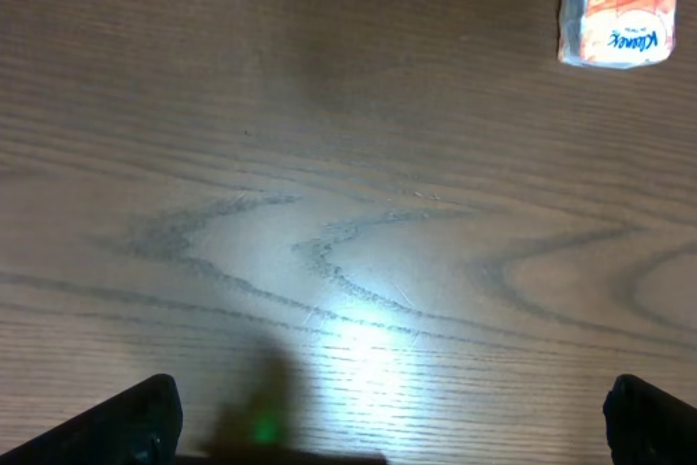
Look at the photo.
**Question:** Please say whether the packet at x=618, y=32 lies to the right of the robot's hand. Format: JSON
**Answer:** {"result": true}

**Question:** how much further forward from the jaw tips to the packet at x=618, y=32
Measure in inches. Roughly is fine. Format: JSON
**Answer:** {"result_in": 7}

